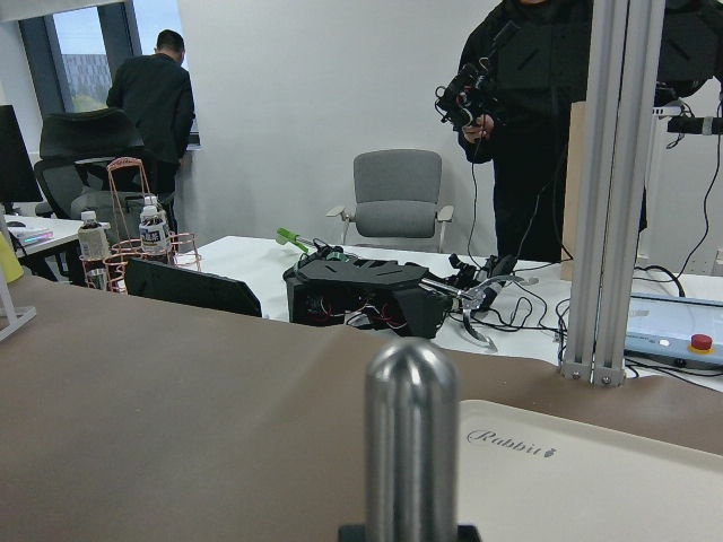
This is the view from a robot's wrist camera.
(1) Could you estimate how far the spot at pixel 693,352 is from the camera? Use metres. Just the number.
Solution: 0.819
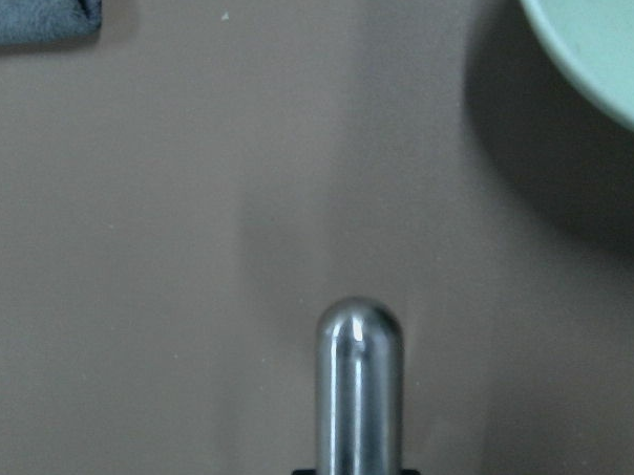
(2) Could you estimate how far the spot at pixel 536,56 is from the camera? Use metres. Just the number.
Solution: 0.157
